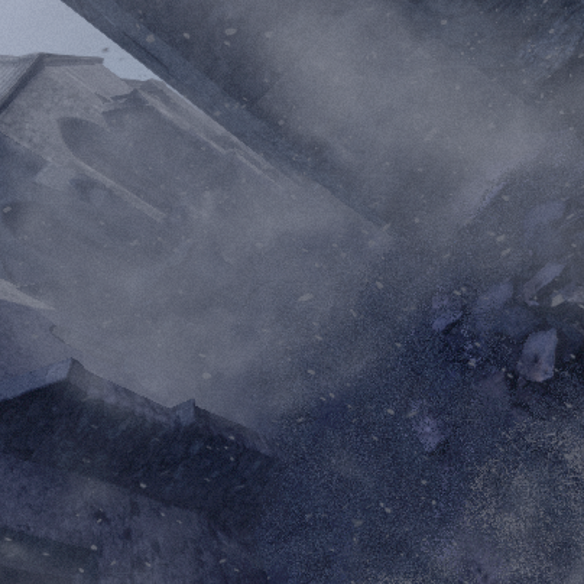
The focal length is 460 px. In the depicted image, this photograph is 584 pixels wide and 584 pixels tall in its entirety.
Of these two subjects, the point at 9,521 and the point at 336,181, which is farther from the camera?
the point at 336,181

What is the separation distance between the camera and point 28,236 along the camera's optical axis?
1220 cm

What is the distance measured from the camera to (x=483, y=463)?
4.88m

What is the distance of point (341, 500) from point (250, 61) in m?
6.23

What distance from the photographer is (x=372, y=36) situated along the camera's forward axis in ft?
23.2

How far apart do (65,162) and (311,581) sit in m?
10.8

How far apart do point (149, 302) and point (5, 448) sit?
23.5 ft

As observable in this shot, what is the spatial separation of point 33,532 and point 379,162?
700 centimetres

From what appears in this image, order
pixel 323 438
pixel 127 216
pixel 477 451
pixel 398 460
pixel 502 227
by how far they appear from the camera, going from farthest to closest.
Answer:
pixel 127 216
pixel 323 438
pixel 502 227
pixel 398 460
pixel 477 451

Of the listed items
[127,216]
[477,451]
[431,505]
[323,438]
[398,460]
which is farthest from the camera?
[127,216]

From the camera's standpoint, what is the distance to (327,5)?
22.2 ft

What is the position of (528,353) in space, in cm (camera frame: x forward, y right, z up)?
(489, 251, -65)

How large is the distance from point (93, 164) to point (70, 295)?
3692mm

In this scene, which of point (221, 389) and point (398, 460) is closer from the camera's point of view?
point (398, 460)

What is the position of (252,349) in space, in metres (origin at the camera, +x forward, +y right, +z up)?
(11.52, -0.99, -1.43)

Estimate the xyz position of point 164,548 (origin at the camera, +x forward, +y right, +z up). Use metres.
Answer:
(6.23, -1.73, -3.47)

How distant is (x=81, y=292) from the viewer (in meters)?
12.1

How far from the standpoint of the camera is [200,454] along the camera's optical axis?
276 inches

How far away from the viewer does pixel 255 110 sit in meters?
6.88

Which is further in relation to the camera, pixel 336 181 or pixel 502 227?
pixel 336 181

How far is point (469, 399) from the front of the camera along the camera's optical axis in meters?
5.45

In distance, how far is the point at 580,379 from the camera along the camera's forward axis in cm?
459

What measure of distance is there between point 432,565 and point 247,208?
1158 cm
